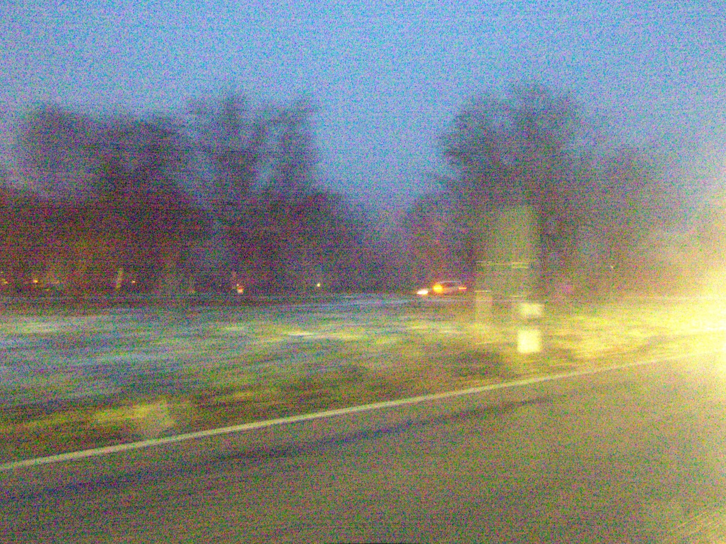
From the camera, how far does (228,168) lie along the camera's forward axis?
17094mm

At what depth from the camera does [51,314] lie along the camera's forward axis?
40.0 feet

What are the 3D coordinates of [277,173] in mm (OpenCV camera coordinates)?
(-3608, -4003, 19151)

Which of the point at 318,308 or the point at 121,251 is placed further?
the point at 121,251

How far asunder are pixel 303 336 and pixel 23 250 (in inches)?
1422

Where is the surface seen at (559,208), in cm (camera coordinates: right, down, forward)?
(854, -266, 1914)

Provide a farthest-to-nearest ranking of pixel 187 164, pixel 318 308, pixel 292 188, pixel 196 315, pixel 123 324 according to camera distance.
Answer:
pixel 292 188, pixel 187 164, pixel 318 308, pixel 196 315, pixel 123 324

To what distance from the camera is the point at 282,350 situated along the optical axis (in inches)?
290

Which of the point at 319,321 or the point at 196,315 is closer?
the point at 319,321

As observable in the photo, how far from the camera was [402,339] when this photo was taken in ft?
29.4

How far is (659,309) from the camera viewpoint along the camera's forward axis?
1700cm

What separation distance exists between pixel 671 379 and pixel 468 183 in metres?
10.6

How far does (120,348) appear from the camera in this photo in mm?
7226

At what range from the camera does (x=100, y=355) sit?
6928mm

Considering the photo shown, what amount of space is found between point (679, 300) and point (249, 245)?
21.1 m

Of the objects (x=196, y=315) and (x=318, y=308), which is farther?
(x=318, y=308)

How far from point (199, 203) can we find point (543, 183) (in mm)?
13888

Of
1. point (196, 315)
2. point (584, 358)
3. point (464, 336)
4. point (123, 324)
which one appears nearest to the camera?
point (584, 358)

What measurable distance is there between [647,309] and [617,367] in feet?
40.1

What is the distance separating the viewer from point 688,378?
6.31 metres

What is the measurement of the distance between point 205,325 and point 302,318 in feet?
9.99

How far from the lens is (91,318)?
1206 cm

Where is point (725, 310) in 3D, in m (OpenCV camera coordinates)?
(14.00, 1.45, 16.75)
